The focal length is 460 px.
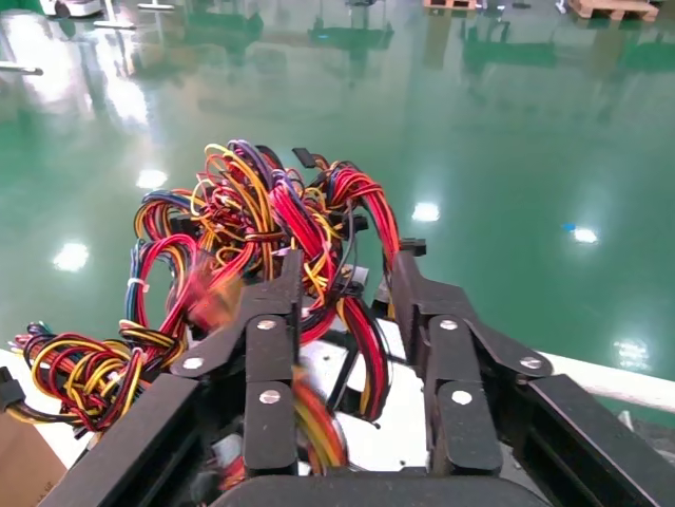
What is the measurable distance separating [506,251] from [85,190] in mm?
2113

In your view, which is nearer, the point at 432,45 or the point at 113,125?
the point at 113,125

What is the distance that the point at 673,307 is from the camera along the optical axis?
1.836 meters

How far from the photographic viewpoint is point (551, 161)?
9.111 ft

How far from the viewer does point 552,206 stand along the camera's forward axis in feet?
7.832

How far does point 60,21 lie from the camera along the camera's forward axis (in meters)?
5.133

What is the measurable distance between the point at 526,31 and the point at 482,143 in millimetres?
2855

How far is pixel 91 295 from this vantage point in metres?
1.751

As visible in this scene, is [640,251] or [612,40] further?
[612,40]

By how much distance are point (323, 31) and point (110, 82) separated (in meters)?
2.329

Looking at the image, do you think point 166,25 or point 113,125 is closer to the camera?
point 113,125

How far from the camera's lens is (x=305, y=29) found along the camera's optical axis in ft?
16.392

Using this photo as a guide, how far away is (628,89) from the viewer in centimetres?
376.3

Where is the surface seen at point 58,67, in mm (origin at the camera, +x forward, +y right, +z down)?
(3905, -2437, -1625)

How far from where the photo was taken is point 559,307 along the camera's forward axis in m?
1.810

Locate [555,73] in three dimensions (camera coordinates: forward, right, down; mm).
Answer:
(4041, 1875, -1552)

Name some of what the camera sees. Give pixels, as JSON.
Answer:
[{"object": "tangled wires", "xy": [238, 222]}]

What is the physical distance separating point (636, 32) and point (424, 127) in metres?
3.539
